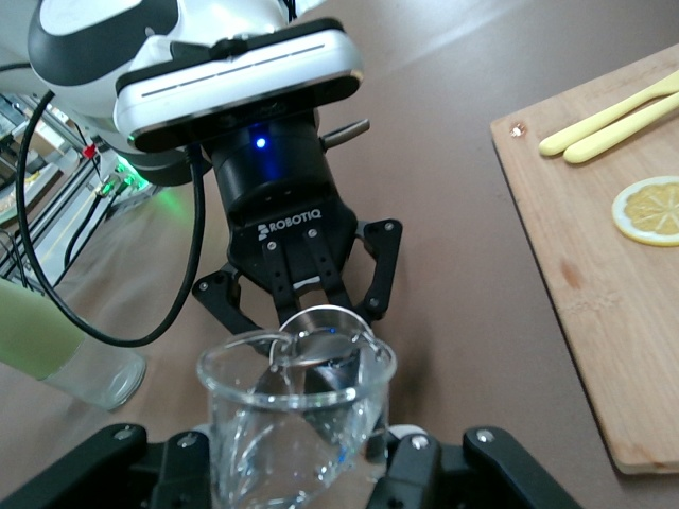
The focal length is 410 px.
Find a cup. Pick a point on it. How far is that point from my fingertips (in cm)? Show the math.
Where the fingertips would meet: pixel (315, 405), depth ≈ 16.4 cm
Cup: pixel (298, 400), depth ≈ 12.4 cm
Ahead = object depth - fingertip depth = 12.4 - 16.4 = -4.0 cm
Right of the fingertips ≈ -0.2 cm
Down from the fingertips ≈ -1.6 cm
Distance = √(ahead² + right² + down²) = √((-4.0)² + (-0.2)² + (-1.6)²) = 4.3 cm
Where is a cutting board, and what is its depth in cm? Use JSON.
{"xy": [611, 285], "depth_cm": 25.2}
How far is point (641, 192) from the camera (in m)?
0.279
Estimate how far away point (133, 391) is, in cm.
46.2
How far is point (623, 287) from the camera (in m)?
0.248
